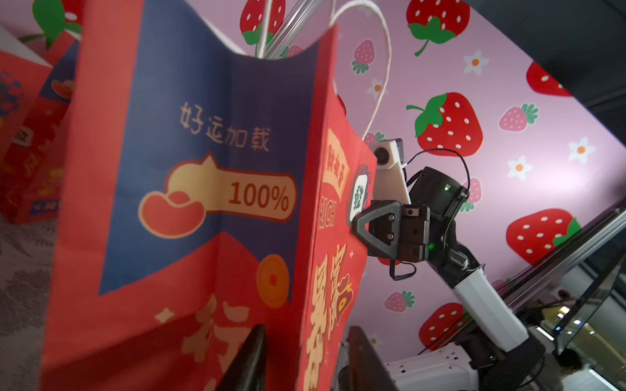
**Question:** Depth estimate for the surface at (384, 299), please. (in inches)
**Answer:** ~28.4 in

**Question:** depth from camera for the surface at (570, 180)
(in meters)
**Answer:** ~0.601 m

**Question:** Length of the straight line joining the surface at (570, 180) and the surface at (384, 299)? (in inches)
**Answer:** ~22.4 in

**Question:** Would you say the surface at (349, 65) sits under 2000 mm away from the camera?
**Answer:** yes

